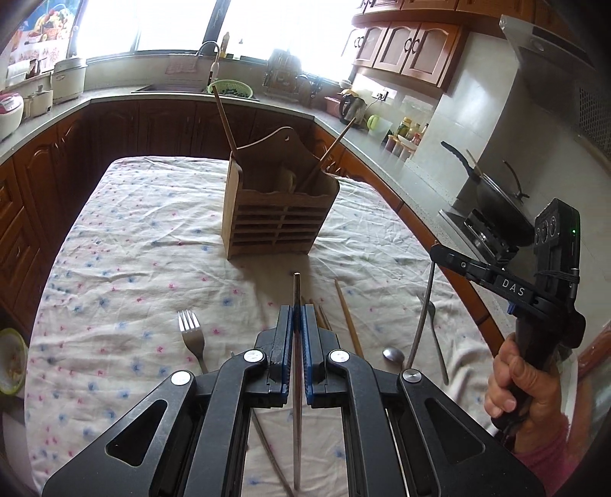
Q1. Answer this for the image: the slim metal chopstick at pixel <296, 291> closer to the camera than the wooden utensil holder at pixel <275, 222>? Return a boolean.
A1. True

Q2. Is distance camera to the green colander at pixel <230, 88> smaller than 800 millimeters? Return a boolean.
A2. False

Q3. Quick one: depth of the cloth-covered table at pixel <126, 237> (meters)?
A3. 0.301 meters.

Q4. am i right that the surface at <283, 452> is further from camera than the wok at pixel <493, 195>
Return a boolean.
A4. False

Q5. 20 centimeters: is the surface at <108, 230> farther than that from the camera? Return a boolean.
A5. True

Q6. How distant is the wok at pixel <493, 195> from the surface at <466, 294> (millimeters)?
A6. 340 millimeters.

